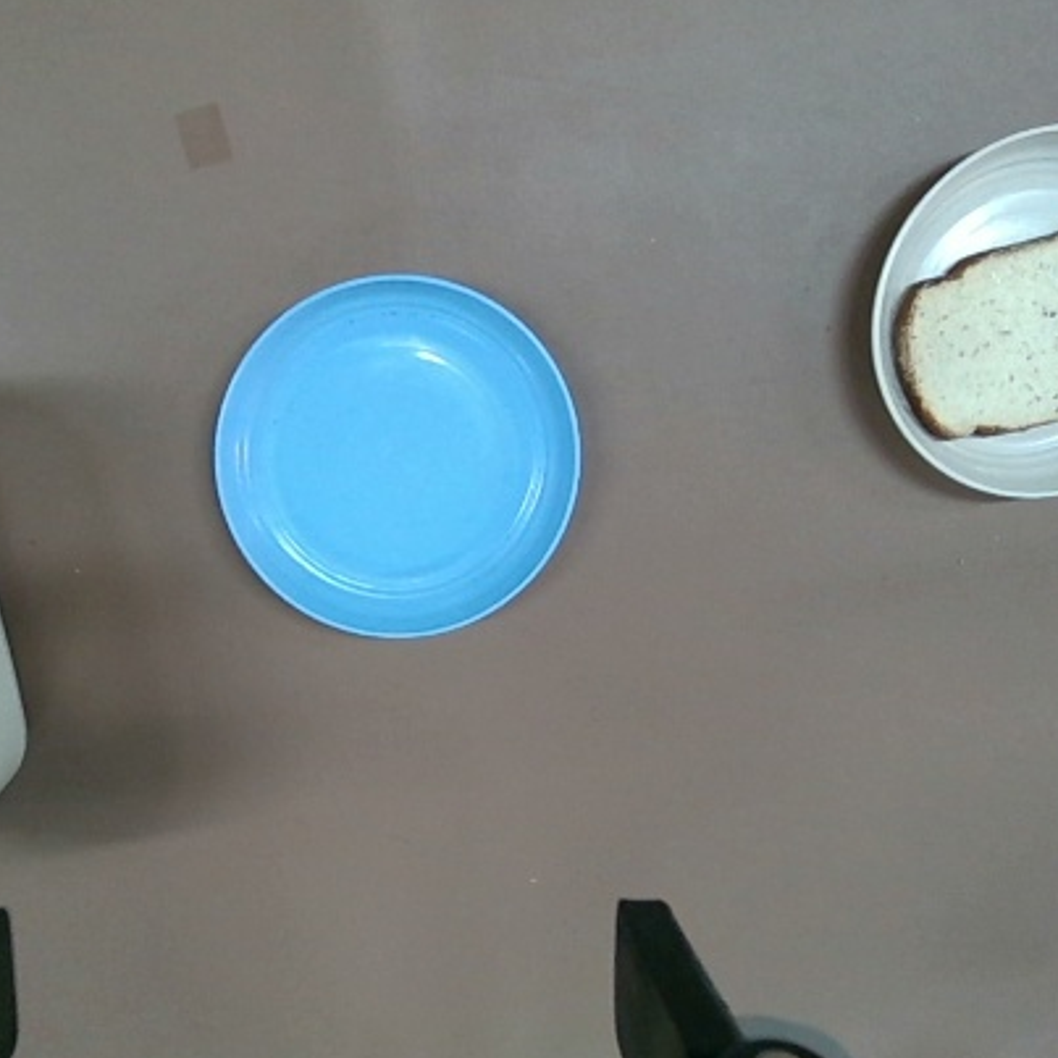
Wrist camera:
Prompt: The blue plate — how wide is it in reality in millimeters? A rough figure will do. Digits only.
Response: 198

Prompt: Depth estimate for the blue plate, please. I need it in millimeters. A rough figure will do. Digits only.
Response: 568

